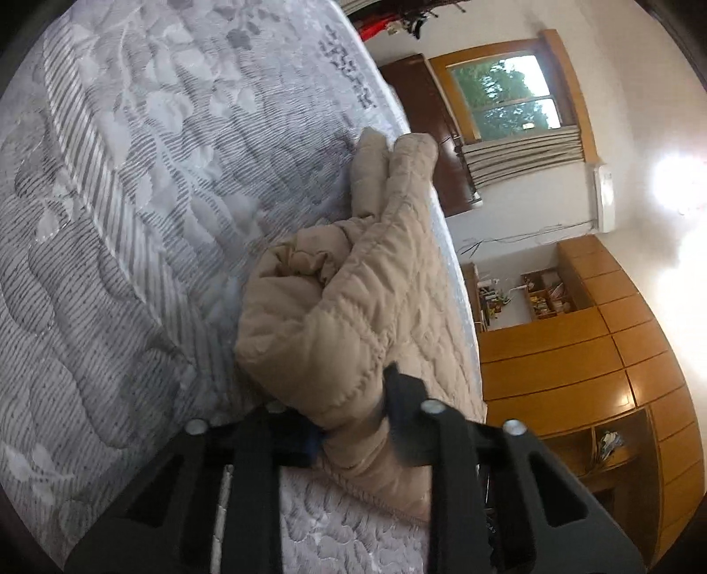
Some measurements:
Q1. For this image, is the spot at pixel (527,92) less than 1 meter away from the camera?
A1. no

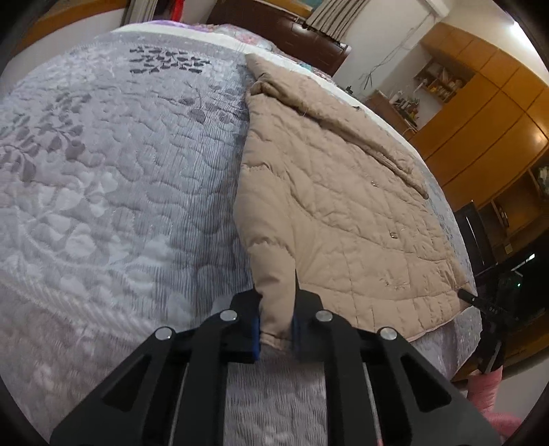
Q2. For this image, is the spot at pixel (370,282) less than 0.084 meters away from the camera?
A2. no

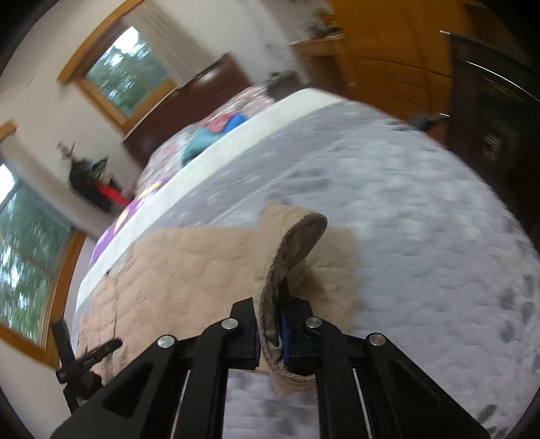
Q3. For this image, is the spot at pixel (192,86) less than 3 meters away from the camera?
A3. yes

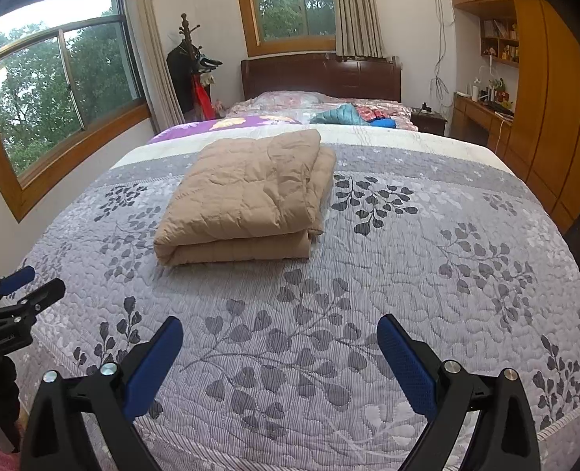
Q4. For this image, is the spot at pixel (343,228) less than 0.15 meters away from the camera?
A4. no

